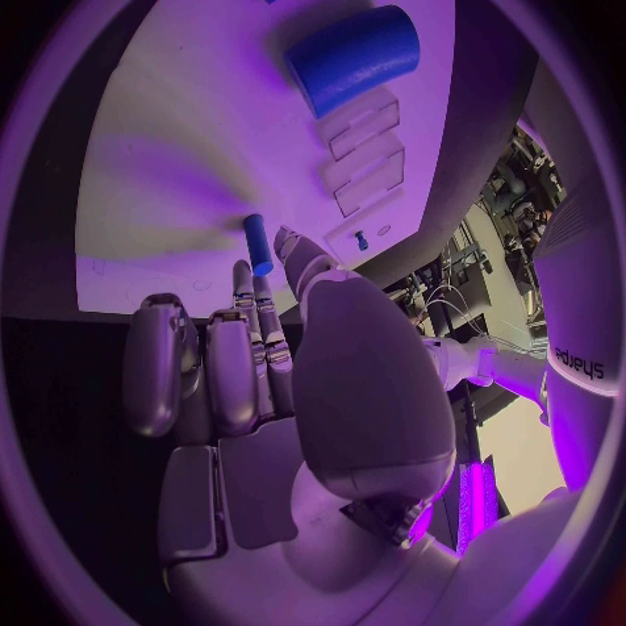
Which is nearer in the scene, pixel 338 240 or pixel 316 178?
pixel 316 178

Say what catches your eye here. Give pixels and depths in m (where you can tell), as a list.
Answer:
- white board (170,168)
- peg (259,243): 0.123 m

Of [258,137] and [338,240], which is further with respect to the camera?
[338,240]

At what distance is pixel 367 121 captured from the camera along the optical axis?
0.093m

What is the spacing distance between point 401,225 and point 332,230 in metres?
0.137

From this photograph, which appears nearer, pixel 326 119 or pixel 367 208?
pixel 326 119

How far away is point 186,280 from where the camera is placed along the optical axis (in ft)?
0.566

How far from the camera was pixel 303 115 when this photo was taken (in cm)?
8.5

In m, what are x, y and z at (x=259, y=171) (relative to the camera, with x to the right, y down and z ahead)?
(-0.037, -0.081, 0.108)

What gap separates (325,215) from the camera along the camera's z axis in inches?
7.16

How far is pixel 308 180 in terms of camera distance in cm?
13.5

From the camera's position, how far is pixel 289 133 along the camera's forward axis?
0.093 meters

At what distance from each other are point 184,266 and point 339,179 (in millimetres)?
161

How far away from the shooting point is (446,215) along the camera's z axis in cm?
30.3

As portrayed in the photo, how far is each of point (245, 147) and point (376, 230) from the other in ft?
0.669

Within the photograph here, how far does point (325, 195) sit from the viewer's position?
156 millimetres

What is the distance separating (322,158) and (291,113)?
4.2 cm

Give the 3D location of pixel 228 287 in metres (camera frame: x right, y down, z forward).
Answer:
(-0.117, -0.028, 0.227)
